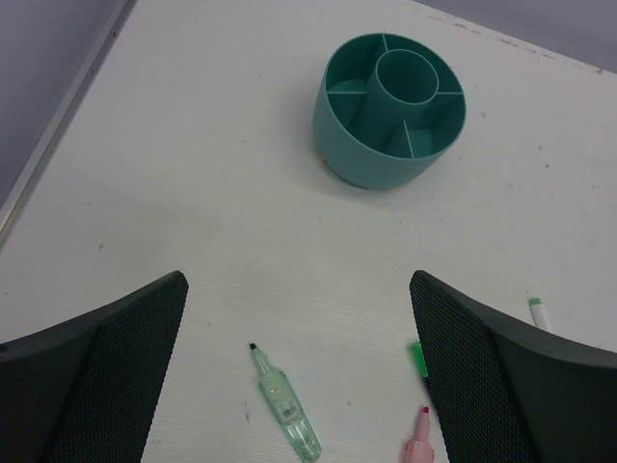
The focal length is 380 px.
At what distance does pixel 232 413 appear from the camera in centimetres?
34.3

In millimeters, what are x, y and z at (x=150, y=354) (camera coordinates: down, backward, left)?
(36, -112, 49)

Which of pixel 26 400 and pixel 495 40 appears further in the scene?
pixel 495 40

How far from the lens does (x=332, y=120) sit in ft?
1.161

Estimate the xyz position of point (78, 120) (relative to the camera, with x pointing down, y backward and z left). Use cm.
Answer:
(-12.3, -40.0, 25.4)

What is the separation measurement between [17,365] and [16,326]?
0.348 meters

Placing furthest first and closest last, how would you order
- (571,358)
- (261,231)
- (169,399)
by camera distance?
(261,231)
(169,399)
(571,358)

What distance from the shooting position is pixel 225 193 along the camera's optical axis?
0.405 metres

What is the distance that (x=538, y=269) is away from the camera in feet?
1.470

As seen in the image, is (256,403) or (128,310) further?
(256,403)

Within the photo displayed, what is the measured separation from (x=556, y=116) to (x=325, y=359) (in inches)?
18.57

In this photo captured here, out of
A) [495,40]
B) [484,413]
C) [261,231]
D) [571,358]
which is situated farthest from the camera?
[495,40]

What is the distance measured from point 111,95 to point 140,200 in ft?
0.434

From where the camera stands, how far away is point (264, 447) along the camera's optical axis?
339mm

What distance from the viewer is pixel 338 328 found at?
384 mm

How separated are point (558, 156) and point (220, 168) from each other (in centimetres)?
44.9

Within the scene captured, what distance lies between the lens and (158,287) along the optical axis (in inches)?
4.78

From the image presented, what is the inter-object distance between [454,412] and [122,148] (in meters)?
0.408

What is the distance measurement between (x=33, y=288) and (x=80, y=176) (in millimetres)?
119

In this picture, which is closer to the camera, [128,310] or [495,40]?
[128,310]

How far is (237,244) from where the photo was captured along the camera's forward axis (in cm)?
39.1

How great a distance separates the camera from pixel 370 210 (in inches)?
16.95

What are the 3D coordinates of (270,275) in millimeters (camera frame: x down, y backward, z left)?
(42, -388, 45)
